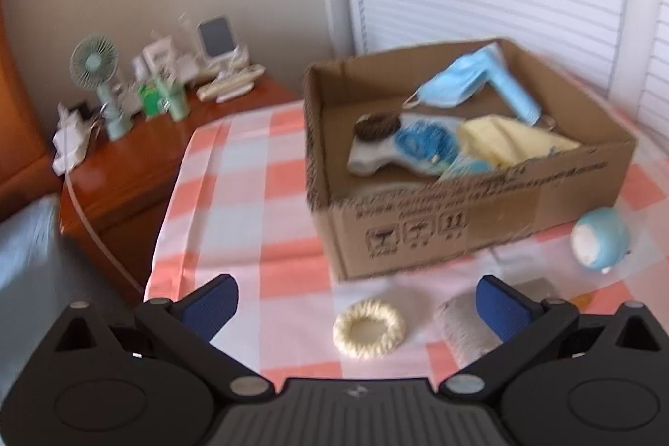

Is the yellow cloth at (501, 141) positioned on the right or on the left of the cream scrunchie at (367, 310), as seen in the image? Right.
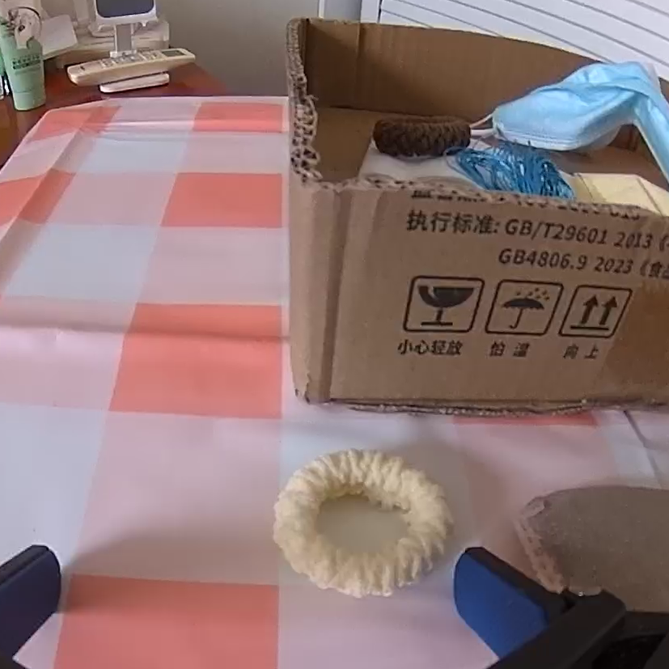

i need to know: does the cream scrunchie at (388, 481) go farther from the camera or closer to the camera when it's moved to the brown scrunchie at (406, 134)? Farther.
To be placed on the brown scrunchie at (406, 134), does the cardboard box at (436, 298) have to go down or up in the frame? Up.
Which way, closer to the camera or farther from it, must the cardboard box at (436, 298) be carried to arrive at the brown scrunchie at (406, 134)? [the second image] Farther.
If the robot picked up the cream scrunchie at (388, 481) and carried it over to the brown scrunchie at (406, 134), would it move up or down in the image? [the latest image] Up.
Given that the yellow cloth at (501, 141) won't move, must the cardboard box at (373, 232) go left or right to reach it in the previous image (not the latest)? Right.
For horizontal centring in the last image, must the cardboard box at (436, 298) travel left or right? Left.
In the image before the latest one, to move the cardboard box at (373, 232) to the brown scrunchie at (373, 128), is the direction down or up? Up.
